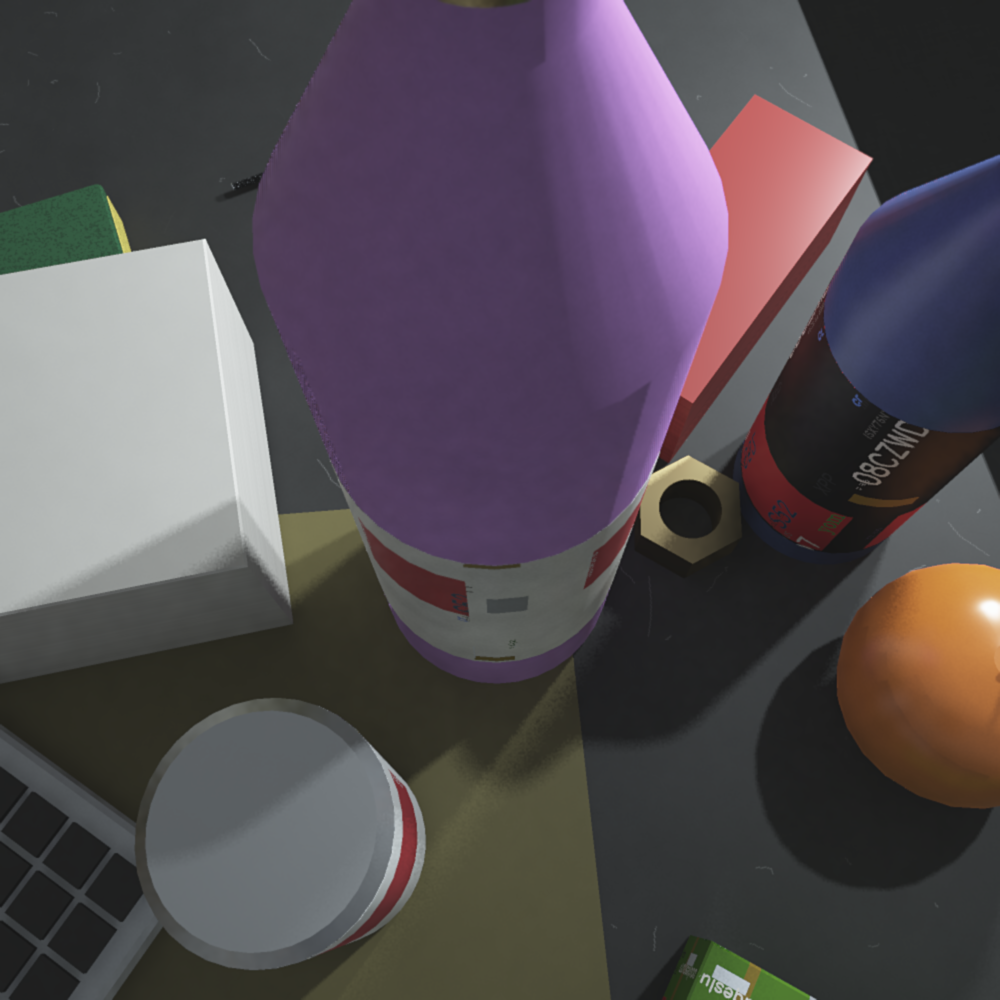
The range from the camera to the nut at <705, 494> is 0.408 m.
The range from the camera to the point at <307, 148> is 0.162 m.
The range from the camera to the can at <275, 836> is 0.257 m.
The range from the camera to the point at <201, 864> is 0.255 m.
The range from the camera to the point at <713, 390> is 0.407 m.
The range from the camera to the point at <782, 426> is 0.351 m.
